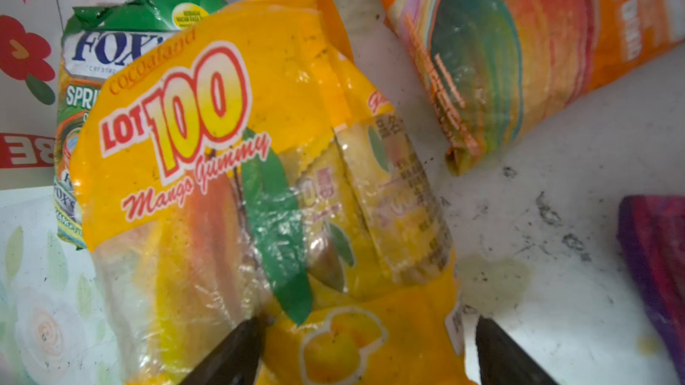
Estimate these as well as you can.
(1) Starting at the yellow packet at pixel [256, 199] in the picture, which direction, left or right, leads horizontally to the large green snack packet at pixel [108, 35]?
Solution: left
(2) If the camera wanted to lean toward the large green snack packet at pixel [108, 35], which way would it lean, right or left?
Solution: left
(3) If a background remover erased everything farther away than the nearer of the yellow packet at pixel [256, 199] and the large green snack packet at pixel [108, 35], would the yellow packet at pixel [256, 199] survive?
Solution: yes
